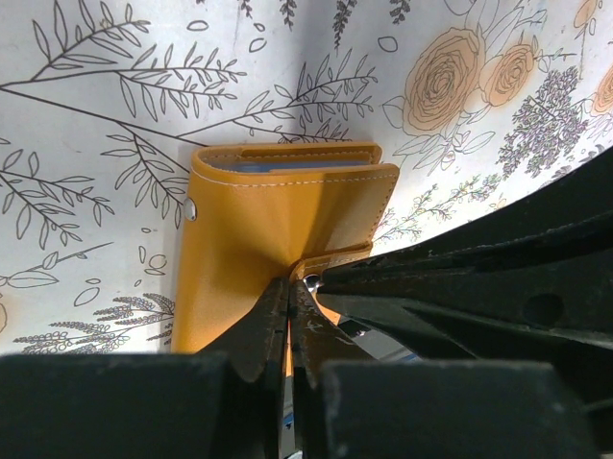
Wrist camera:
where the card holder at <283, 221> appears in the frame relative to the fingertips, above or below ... above
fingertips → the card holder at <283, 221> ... 3.0cm
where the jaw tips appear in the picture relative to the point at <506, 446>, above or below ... above
